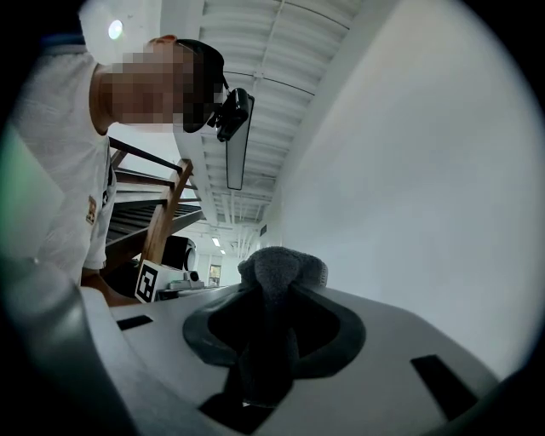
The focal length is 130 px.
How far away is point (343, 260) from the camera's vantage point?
484 millimetres

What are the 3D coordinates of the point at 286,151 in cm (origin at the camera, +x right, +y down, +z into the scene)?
(17.1, -91.0, 157.5)

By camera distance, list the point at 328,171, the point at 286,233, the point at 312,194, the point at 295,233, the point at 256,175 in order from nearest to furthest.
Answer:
the point at 328,171
the point at 312,194
the point at 295,233
the point at 286,233
the point at 256,175

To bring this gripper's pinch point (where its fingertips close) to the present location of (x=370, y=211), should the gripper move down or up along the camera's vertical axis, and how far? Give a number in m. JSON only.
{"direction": "up", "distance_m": 0.082}

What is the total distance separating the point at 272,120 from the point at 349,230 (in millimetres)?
1382

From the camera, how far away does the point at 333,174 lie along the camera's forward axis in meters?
0.621

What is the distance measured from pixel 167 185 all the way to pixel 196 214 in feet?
4.232

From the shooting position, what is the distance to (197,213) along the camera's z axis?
7.849 ft

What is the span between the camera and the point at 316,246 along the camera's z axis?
27.58 inches

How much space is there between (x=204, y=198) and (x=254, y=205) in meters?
0.995

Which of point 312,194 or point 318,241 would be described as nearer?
point 318,241

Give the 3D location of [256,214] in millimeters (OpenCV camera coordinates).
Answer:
(-402, -136, 3036)

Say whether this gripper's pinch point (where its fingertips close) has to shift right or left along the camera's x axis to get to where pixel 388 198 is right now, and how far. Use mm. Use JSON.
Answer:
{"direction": "right", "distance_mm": 368}

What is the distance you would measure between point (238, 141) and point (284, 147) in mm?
663

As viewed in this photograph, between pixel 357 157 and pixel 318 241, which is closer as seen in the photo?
pixel 357 157

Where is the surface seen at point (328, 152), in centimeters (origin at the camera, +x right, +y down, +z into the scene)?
(32.6, -40.5, 68.0)

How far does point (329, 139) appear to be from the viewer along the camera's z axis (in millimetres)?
665

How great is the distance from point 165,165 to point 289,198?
1.283m

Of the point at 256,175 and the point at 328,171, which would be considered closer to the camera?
the point at 328,171

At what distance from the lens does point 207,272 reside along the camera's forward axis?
5883mm

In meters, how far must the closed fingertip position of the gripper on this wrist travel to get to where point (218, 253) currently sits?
6.817

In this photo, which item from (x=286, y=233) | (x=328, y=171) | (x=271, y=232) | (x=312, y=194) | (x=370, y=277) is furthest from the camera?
(x=271, y=232)

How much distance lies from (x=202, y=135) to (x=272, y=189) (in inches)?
52.77

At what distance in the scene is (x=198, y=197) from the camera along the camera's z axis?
2.125 m

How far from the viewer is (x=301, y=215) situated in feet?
3.087

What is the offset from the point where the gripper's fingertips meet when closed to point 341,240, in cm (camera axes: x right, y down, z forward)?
(30.1, 3.7, 41.2)

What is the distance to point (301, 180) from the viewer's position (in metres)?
1.035
